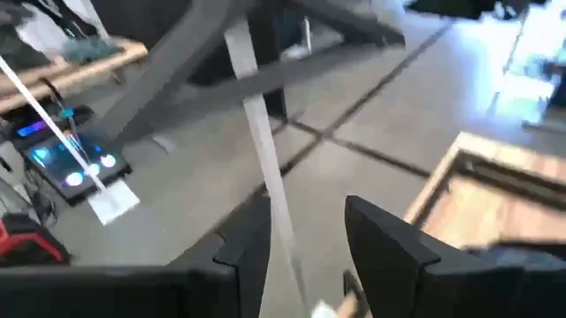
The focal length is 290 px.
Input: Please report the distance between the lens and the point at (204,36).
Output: roughly 0.304 metres
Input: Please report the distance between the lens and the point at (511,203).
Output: roughly 0.642 metres
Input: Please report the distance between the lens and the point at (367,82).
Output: roughly 2.685 metres
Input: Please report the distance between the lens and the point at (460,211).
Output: roughly 0.645 metres
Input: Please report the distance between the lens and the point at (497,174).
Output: roughly 0.690 metres
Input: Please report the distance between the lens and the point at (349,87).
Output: roughly 2.670 metres
